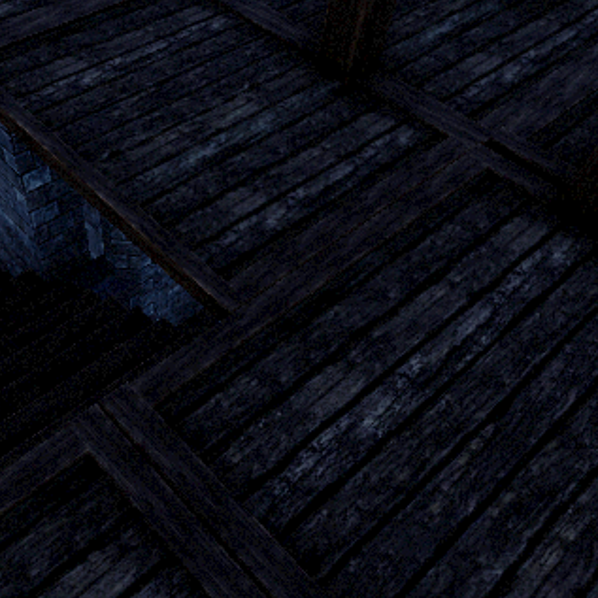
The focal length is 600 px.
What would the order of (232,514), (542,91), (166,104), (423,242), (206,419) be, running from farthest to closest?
1. (542,91)
2. (166,104)
3. (423,242)
4. (206,419)
5. (232,514)

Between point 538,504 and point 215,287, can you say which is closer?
point 538,504

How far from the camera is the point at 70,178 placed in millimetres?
3580

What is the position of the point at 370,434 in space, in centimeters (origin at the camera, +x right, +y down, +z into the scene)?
(30, 62, 275)

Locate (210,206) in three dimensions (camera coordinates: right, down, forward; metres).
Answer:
(-0.54, -0.53, 3.54)

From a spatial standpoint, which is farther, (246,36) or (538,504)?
(246,36)

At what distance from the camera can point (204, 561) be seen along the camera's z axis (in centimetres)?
221

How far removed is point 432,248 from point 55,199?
3079 mm

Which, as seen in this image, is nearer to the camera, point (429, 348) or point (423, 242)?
point (429, 348)

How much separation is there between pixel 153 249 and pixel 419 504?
6.10ft

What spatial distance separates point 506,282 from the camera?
3.51 metres

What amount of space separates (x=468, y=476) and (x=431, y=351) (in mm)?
653

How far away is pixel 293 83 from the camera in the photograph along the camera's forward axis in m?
4.47

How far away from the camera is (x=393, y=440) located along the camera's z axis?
275 centimetres

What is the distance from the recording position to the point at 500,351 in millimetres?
3189

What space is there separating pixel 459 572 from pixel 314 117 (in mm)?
2964

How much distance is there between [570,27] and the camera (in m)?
5.51

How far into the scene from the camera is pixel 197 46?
4.63 meters

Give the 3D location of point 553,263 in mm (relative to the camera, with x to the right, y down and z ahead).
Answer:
(1357, -173, 3666)

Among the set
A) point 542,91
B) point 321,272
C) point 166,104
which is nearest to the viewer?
point 321,272

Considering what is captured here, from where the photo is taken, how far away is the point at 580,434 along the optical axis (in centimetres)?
295

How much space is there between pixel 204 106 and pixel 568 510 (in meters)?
3.16

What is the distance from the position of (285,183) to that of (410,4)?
8.43 ft
